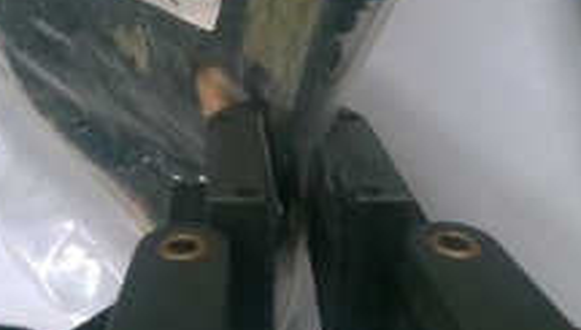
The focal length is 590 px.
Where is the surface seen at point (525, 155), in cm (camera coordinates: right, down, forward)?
(5.5, -0.3, 14.4)

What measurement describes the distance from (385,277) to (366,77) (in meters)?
0.095

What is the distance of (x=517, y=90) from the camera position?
155 mm

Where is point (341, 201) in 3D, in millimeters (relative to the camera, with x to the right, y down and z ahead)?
(6, 5, 78)

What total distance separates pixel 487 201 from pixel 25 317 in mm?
111

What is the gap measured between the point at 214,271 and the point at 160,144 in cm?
7.8

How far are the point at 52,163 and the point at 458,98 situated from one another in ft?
0.367

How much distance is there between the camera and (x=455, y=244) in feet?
0.236

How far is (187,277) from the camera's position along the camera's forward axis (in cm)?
6.4

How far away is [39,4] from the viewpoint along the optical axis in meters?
0.151

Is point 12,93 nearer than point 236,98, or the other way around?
point 236,98

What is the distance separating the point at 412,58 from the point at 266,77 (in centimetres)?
7.9

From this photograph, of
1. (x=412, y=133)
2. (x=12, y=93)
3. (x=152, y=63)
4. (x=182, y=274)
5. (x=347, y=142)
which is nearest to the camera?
(x=182, y=274)

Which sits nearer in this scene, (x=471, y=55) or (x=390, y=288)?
(x=390, y=288)

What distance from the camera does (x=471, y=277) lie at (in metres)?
0.066

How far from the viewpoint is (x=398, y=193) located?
0.077 meters

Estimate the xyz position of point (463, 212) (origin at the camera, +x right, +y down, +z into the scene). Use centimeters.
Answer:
(3.8, 1.0, 13.8)

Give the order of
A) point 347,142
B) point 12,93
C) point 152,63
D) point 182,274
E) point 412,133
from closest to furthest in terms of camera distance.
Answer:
point 182,274 < point 347,142 < point 152,63 < point 412,133 < point 12,93

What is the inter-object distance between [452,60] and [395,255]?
0.328 feet

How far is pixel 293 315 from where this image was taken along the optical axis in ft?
0.354

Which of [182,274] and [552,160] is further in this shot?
[552,160]

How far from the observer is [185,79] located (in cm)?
11.9

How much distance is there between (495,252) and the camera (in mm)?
70
